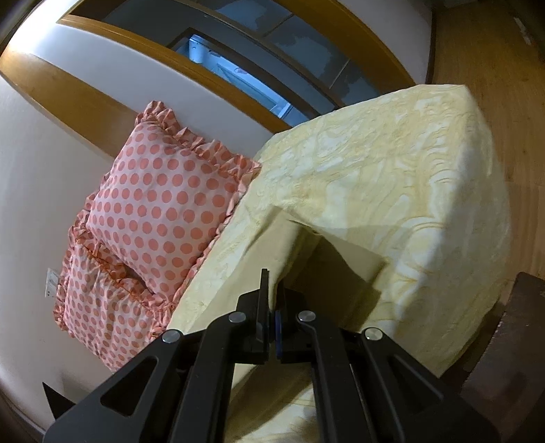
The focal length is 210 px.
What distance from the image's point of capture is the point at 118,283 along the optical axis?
51.6cm

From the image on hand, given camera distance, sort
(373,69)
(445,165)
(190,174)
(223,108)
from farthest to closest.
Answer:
(373,69), (223,108), (190,174), (445,165)

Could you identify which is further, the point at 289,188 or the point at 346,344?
the point at 289,188

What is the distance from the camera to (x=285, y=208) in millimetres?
240

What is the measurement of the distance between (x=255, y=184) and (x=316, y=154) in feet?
0.585

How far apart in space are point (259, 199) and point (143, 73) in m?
0.656

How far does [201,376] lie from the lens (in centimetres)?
4.6

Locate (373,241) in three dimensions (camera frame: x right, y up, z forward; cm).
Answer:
(6.2, -1.2, 12.1)

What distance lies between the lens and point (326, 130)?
0.263 m

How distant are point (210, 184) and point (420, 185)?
42.6 centimetres

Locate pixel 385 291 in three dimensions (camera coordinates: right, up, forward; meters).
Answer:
(0.061, -0.037, 0.099)

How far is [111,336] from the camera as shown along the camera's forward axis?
0.471 metres

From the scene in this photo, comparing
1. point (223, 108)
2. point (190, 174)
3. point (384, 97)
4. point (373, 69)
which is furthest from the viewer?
point (373, 69)

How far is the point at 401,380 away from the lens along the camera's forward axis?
0.045 metres

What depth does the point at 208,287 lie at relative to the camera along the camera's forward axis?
1.057ft

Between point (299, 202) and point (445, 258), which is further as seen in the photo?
point (299, 202)

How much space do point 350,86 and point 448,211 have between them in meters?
1.523

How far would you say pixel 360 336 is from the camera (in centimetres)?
6.5

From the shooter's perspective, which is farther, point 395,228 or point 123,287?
point 123,287

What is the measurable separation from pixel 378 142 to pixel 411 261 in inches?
4.45

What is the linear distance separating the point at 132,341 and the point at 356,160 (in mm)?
726

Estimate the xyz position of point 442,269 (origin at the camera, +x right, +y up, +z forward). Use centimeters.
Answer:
(8.3, -2.3, 7.7)

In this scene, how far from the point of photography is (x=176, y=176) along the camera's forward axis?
0.447 meters
